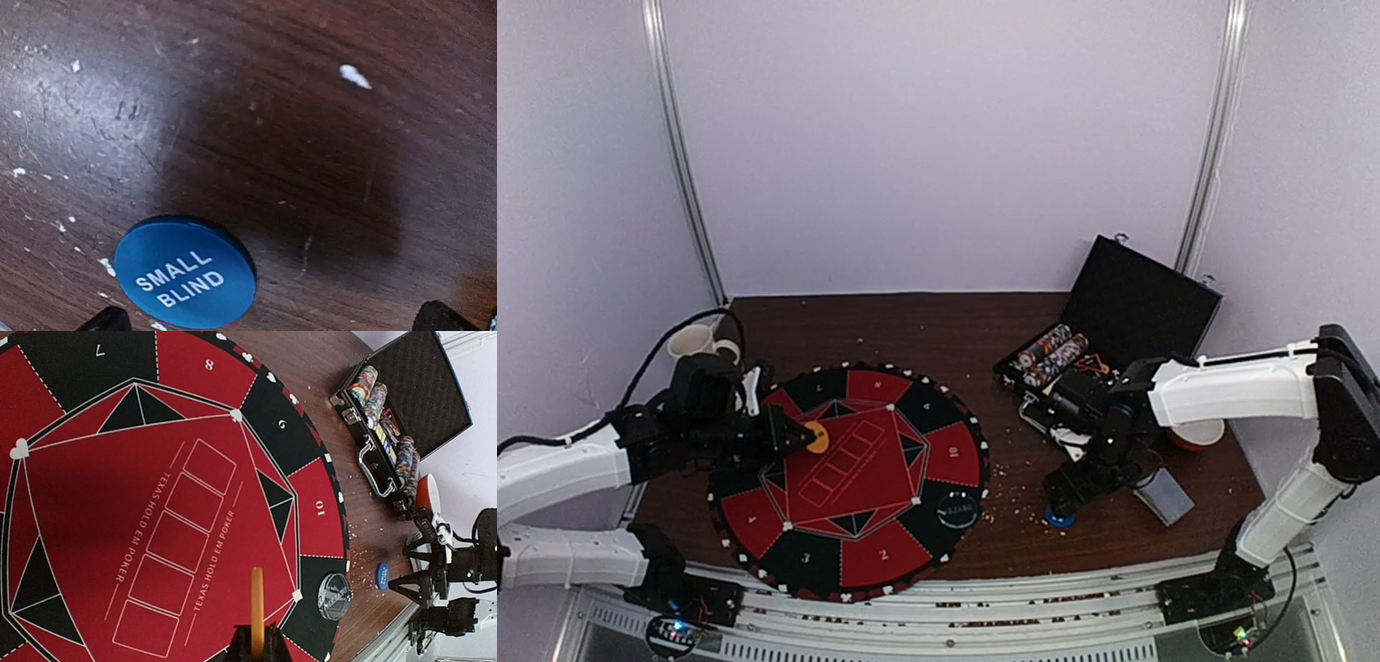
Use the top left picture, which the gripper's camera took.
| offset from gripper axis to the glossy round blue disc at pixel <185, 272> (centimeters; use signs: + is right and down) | [-2.9, -0.8] |
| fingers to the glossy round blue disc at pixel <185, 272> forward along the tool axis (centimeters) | 1.7 |
